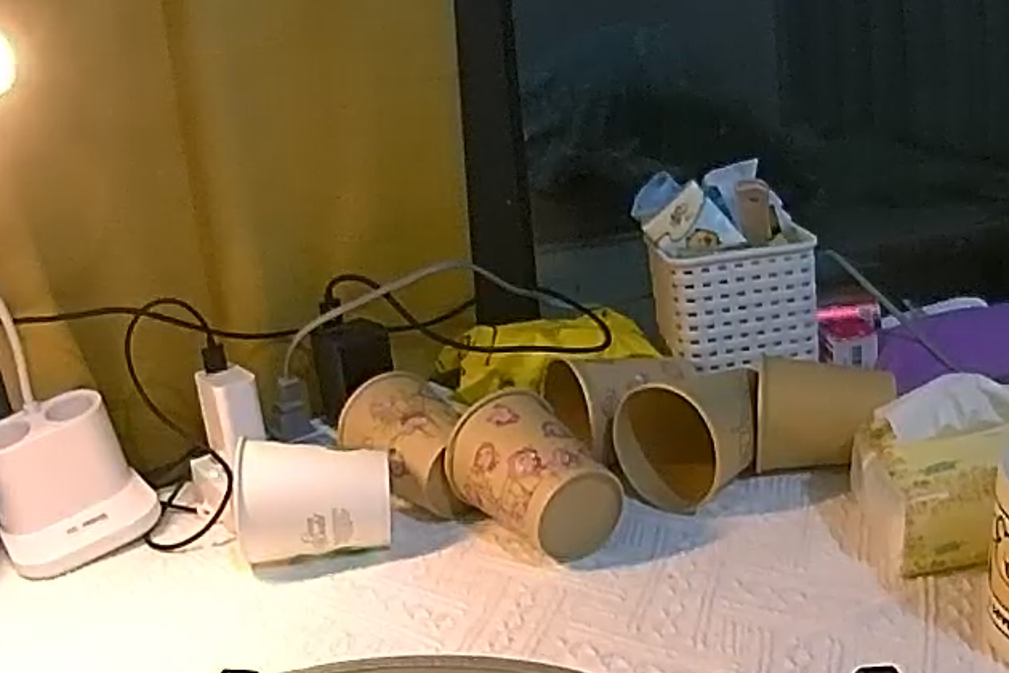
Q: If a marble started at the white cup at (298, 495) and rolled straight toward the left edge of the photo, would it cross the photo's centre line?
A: no
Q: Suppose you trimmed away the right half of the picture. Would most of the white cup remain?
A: yes
